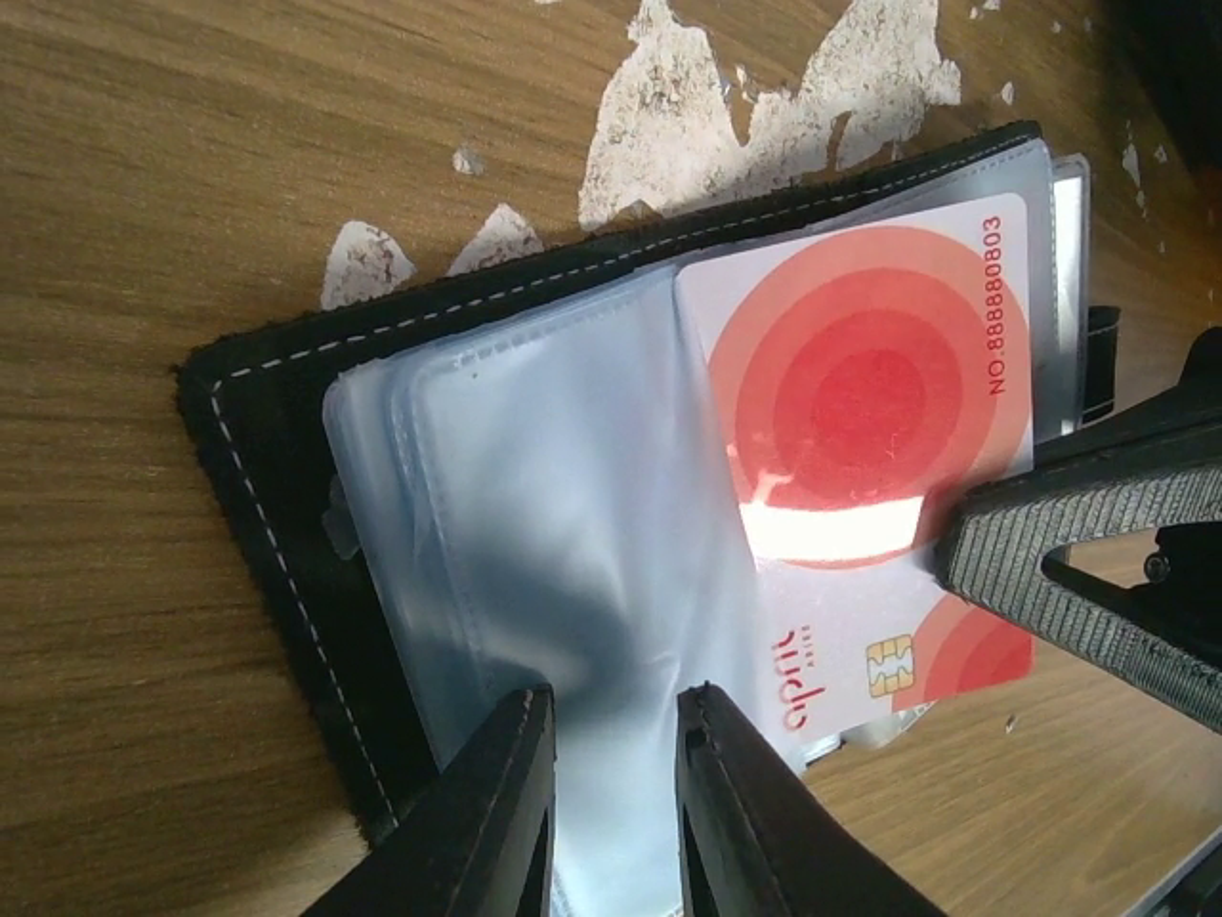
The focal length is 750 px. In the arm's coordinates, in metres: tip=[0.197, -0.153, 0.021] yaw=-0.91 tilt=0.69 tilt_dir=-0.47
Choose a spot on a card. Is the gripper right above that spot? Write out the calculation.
Card: pixel (867, 348)
Going straight down, the gripper lands at: (597, 723)
Error right in the picture: about 0.044 m
Error up in the picture: about 0.047 m
Picture right, in the arm's axes = (cos(yaw), sin(yaw)) = (cos(-0.91), sin(-0.91)) = (0.614, -0.790)
Picture up, in the arm's axes = (-sin(yaw), cos(yaw)) = (0.790, 0.614)
Move = error right * picture right + error up * picture up = 0.044 * (0.614, -0.790) + 0.047 * (0.790, 0.614) = (0.064, -0.006) m
New position = tip + move = (0.197, -0.153) + (0.064, -0.006) = (0.261, -0.159) m
Length of the move = sqrt(0.064^2 + (-0.006)^2) = 0.064 m
Lined up (within 0.02 m)? 0.064 >= 0.02, so no
